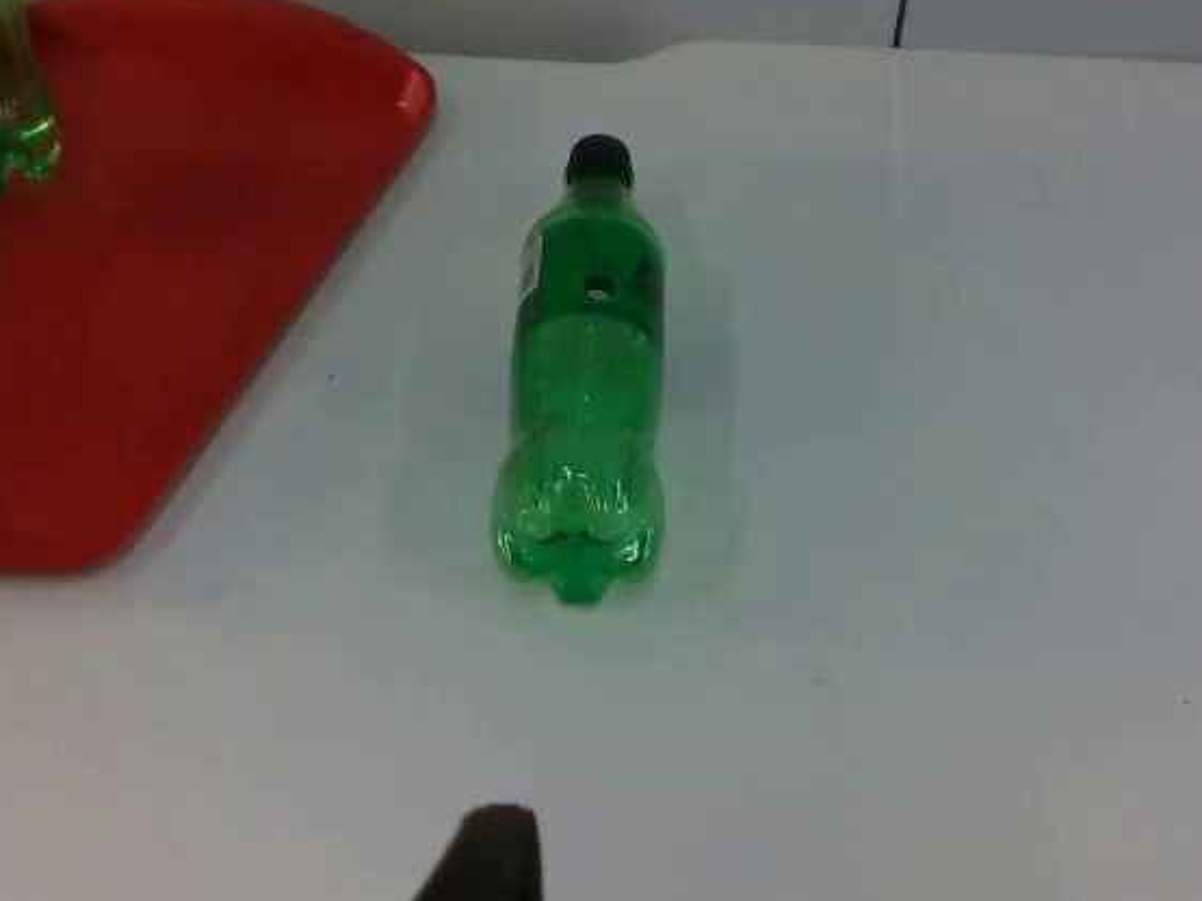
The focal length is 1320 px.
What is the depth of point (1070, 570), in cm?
49.1
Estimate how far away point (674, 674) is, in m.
0.462
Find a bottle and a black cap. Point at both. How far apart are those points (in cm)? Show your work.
Bottle: pixel (581, 501), depth ≈ 44.9 cm
Black cap: pixel (598, 154), depth ≈ 59.5 cm
Offset in the image plane ≈ 16.0 cm
Depth offset = 59.5 - 44.9 = 14.6 cm
Straight-line distance = √(offset in the image plane² + depth offset²) = √(16.0² + 14.6²) = 21.7 cm
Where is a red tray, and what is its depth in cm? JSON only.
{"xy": [98, 306], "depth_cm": 58.7}
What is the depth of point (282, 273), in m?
0.600
